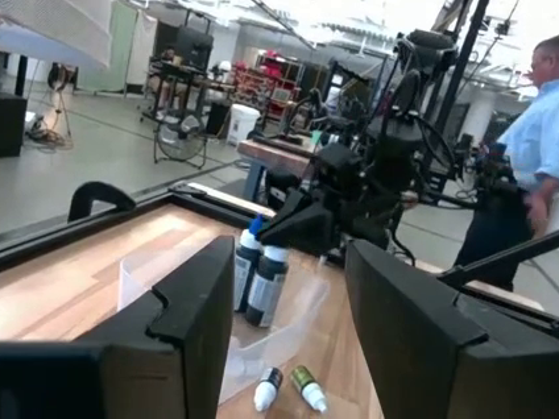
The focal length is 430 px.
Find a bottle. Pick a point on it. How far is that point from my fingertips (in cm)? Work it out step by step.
Where the fingertips would meet: pixel (299, 260), depth ≈ 11.0 cm
Bottle: pixel (270, 274), depth ≈ 50.7 cm
Ahead = object depth - fingertip depth = 50.7 - 11.0 = 39.7 cm
Right of the fingertips ≈ 0.3 cm
Down from the fingertips ≈ 8.6 cm
Total distance = √(ahead² + right² + down²) = √(39.7² + 0.3² + 8.6²) = 40.6 cm
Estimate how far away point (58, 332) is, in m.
0.425
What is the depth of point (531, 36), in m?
4.414
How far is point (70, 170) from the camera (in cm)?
388.4
